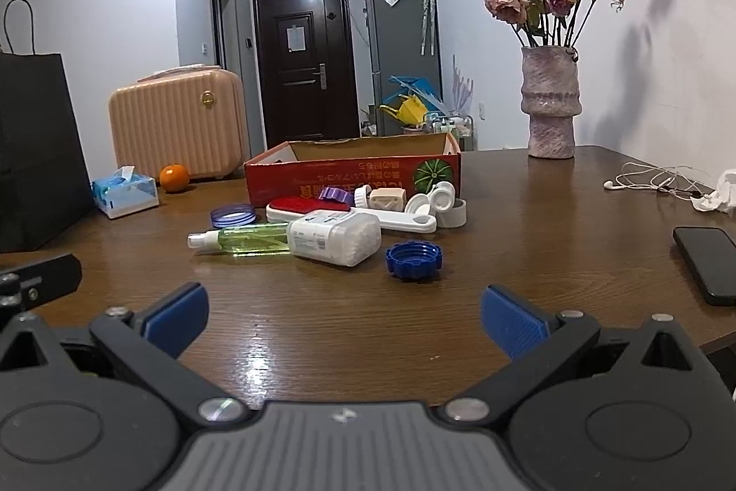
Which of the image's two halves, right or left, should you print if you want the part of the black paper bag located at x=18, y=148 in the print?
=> left
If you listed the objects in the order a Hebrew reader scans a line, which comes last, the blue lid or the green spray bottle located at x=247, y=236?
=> the green spray bottle
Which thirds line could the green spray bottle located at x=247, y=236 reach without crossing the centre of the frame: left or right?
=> left
